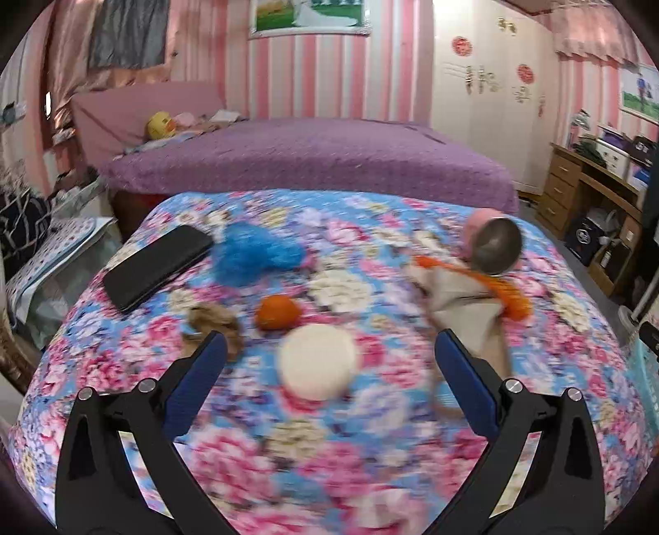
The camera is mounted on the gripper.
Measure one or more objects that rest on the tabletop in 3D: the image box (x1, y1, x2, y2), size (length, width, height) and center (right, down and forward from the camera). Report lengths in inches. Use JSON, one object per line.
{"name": "white round lid", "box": [277, 324, 361, 401], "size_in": [2.2, 2.1, 0.6], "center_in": [-0.3, 2.7, 6.9]}

